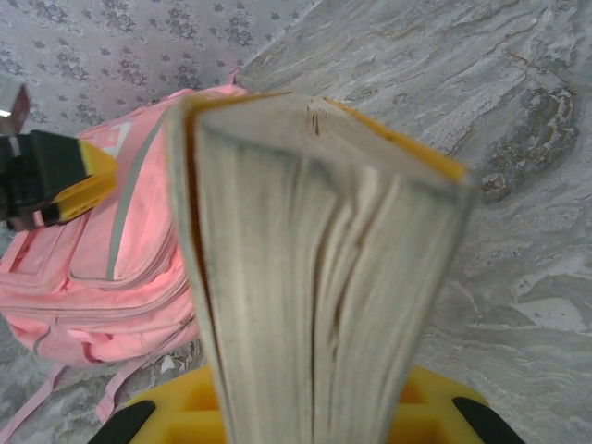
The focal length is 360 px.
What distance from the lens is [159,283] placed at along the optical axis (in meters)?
0.331

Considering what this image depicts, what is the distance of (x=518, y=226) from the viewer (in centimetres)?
25.0

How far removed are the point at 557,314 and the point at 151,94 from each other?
63.3cm

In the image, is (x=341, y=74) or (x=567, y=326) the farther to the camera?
(x=341, y=74)

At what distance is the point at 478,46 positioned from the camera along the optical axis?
33.1cm

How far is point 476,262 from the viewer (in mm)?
256

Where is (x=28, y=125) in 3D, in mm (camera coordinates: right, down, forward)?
(-462, -167, 613)

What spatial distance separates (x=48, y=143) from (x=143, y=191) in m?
0.086

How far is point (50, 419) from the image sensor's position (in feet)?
1.596

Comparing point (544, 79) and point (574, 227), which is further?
point (544, 79)

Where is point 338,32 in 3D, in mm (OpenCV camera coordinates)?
(53, -247, 468)

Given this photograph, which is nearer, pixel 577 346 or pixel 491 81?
pixel 577 346

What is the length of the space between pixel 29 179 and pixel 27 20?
0.357 meters

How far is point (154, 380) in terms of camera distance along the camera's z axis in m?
0.398

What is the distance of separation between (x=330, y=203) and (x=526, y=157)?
268 millimetres

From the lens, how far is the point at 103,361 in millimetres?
401

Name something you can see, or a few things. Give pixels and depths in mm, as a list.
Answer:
- bag (83, 268): 368 mm

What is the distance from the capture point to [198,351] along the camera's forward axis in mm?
380
